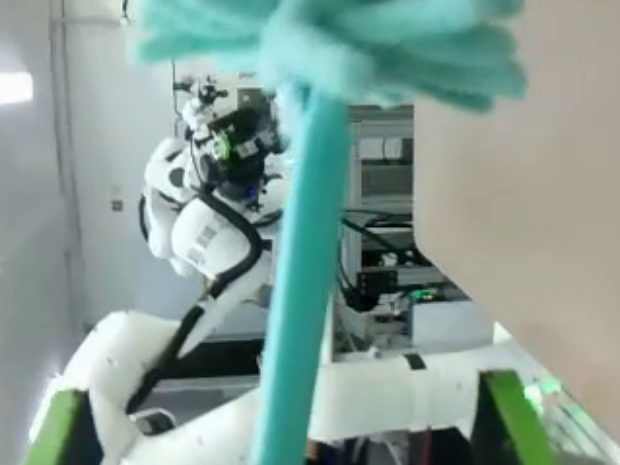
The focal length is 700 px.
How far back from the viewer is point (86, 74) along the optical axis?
224.31 inches

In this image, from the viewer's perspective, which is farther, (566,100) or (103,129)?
(103,129)

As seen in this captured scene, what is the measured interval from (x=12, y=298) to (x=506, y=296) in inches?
159.15

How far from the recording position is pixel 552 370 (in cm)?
68.1

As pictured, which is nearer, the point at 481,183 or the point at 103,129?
the point at 481,183

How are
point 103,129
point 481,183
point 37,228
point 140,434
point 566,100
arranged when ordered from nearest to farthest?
point 566,100 → point 481,183 → point 140,434 → point 37,228 → point 103,129

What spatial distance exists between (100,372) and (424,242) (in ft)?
1.794

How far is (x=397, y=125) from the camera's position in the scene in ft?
7.842

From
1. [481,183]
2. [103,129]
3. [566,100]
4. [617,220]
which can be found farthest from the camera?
[103,129]

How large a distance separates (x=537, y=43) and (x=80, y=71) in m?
5.598

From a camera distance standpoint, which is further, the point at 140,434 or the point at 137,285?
the point at 137,285

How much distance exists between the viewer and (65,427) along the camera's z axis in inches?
4.80

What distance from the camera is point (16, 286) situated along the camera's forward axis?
14.015ft

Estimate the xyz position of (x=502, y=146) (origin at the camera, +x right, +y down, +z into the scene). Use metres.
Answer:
(0.224, -0.097, 0.785)

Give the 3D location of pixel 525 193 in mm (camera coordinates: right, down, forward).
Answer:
(234, -41, 731)

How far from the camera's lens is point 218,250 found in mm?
1131

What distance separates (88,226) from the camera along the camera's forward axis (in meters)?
5.976

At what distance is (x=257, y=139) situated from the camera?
107.1cm

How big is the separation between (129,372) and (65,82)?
5.178 metres

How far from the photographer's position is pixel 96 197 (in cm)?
594.1

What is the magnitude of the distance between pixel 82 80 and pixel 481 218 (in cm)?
545.1

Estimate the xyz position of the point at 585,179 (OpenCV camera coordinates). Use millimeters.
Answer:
(250, -46, 597)

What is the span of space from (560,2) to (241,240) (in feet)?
2.131
